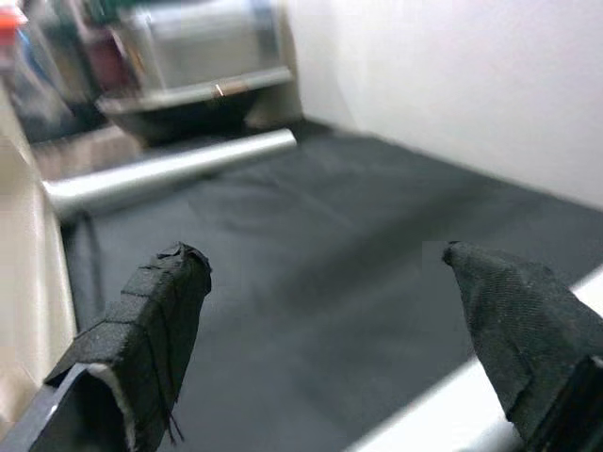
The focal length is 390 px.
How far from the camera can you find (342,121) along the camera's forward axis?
2.665ft

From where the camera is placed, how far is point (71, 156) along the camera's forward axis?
1.029 m

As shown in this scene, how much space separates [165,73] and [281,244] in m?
0.566

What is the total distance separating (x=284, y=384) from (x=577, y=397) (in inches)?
8.00

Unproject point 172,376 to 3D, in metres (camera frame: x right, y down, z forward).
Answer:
(-0.027, 0.030, 0.079)

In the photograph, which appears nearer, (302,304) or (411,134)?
(302,304)

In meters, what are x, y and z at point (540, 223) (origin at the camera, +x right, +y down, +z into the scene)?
(0.231, -0.005, 0.372)

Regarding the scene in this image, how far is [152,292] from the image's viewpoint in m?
0.074

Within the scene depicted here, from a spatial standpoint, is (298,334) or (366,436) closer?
(366,436)

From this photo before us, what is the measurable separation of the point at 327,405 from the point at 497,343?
0.551 feet

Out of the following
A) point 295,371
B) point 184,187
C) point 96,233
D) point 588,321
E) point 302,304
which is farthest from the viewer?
point 184,187

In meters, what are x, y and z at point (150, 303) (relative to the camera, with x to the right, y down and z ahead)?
(-0.028, 0.014, 0.071)

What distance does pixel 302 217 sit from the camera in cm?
44.9

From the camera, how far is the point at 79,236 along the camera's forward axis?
47.8 cm

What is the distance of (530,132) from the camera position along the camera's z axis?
17.45 inches

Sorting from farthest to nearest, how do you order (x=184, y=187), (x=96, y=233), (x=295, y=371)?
(x=184, y=187)
(x=96, y=233)
(x=295, y=371)

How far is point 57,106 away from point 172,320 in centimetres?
114.3

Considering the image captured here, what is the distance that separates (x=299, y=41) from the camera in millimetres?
836

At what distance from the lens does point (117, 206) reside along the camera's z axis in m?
0.546

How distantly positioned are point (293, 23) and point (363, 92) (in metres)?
0.236

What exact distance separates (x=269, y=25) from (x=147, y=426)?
84.0cm

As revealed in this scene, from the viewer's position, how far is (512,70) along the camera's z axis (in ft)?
1.454

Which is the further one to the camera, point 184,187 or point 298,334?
point 184,187
